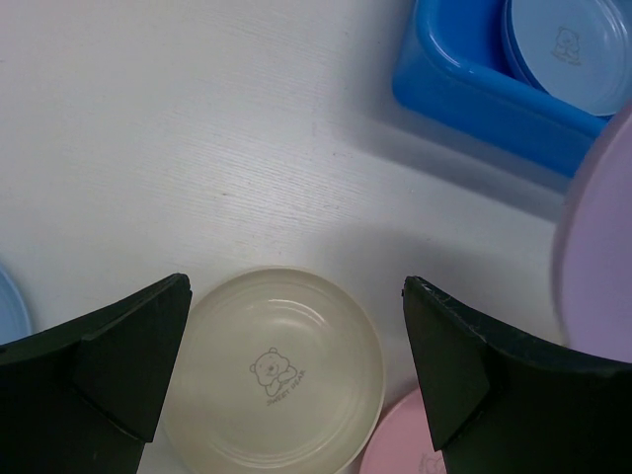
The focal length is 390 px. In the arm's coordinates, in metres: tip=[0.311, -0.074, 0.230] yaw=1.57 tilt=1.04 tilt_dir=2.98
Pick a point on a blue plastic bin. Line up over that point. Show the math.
Blue plastic bin: at (450, 76)
Where the gripper would land: (241, 287)
Error right in the picture ≈ 0.140 m
Error up in the picture ≈ 0.159 m
Picture right, in the arm's axes = (cos(yaw), sin(yaw)) = (cos(1.57), sin(1.57)) = (0.001, 1.000)
Picture up, in the arm's axes = (-sin(yaw), cos(yaw)) = (-1.000, 0.001)
Move = error right × picture right + error up × picture up = 0.140 × (0.001, 1.000) + 0.159 × (-1.000, 0.001) = (-0.159, 0.140) m
New position = tip + move = (0.311, -0.074) + (-0.159, 0.140) = (0.152, 0.066) m
Length of the move = √((-0.159)² + 0.140²) = 0.212 m
Lined up to begin with (within 0.02 m)? 0.212 ≥ 0.02, so no
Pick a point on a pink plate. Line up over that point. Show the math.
Pink plate: at (400, 444)
Where the gripper would land: (241, 287)
Error right in the picture ≈ 0.158 m
Error up in the picture ≈ -0.151 m
Picture right, in the arm's axes = (cos(yaw), sin(yaw)) = (cos(1.57), sin(1.57)) = (0.001, 1.000)
Picture up, in the arm's axes = (-sin(yaw), cos(yaw)) = (-1.000, 0.001)
Move = error right × picture right + error up × picture up = 0.158 × (0.001, 1.000) + (-0.151) × (-1.000, 0.001) = (0.151, 0.158) m
New position = tip + move = (0.311, -0.074) + (0.151, 0.158) = (0.462, 0.084) m
Length of the move = √(0.151² + 0.158²) = 0.219 m
Lined up to begin with (within 0.02 m)? 0.219 ≥ 0.02, so no
